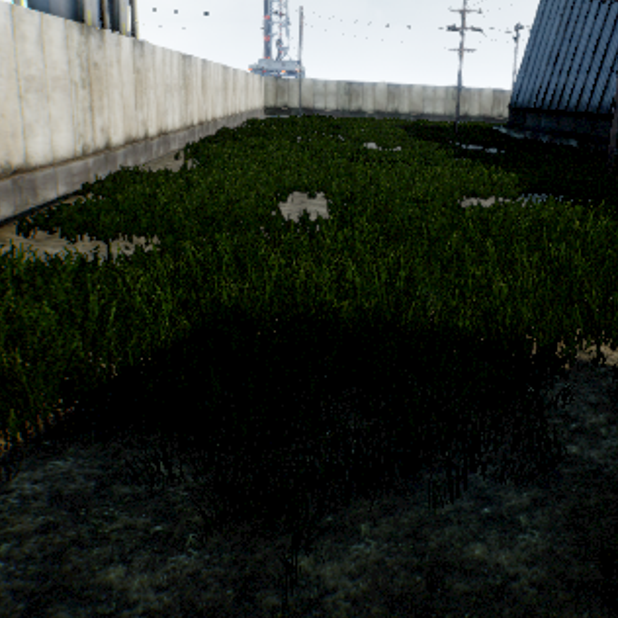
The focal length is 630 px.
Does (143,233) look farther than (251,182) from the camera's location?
No

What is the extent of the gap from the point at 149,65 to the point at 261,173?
6.88 m

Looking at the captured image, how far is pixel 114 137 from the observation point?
1729 centimetres

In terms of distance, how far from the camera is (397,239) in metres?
10.4

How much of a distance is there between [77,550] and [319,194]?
12955 mm

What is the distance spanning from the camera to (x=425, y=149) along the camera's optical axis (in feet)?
87.2

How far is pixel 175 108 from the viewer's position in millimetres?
24018

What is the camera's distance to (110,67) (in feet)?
54.8

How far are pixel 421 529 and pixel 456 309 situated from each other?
3095 mm

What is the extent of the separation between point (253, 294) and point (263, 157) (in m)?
14.1

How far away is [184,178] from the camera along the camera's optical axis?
51.1 ft

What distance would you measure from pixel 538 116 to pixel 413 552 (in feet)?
132

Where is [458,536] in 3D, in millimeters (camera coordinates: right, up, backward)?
(919, -1350, -3814)

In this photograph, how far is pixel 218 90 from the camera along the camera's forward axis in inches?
1325

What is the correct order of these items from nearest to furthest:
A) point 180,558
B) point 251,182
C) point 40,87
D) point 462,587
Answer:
1. point 462,587
2. point 180,558
3. point 40,87
4. point 251,182

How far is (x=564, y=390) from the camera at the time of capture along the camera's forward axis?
16.7ft

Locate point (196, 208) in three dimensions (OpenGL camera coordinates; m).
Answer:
(-2.03, 1.96, -12.16)

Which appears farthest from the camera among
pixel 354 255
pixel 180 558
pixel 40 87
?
pixel 40 87

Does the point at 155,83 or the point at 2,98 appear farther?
the point at 155,83

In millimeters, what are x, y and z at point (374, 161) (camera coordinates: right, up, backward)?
(2270, 5068, -20742)

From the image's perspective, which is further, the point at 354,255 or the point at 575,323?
the point at 354,255

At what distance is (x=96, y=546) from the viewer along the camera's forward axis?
12.9ft

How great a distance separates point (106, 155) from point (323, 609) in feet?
49.9
